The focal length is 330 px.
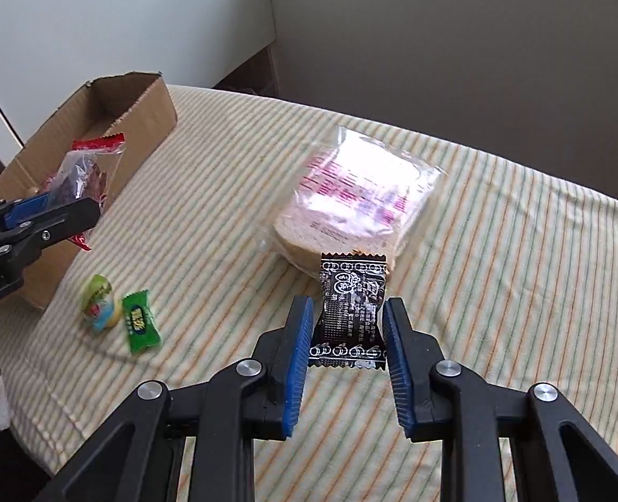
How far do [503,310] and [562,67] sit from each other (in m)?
0.558

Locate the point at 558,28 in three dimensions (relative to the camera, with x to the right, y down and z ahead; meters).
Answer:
(0.434, -0.389, 0.349)

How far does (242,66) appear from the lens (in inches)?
28.66

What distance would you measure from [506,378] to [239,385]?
0.167 metres

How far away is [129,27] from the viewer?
369 mm

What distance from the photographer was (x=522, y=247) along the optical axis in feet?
0.665

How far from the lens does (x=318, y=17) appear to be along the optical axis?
23.21 inches

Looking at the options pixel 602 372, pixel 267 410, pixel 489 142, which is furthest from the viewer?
pixel 489 142

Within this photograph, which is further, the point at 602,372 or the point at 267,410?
the point at 602,372

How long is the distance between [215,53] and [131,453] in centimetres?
68.9

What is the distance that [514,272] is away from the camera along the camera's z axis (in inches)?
7.70

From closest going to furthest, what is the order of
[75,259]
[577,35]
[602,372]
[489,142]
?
[602,372]
[75,259]
[577,35]
[489,142]

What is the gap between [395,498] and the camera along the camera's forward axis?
13.7 centimetres

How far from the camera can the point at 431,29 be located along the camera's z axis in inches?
19.57

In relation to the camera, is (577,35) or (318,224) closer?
(318,224)

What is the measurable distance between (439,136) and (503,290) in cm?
62.0

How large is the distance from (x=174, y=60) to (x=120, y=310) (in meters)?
0.484

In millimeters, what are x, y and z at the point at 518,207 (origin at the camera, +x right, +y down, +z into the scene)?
(165, -32, 219)

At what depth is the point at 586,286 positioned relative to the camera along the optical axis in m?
0.177

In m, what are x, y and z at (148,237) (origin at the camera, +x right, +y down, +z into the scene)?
(-0.134, -0.009, 0.250)

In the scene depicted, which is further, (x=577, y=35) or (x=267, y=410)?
(x=577, y=35)

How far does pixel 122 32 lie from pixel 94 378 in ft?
1.572

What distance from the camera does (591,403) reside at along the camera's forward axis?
13.6 centimetres
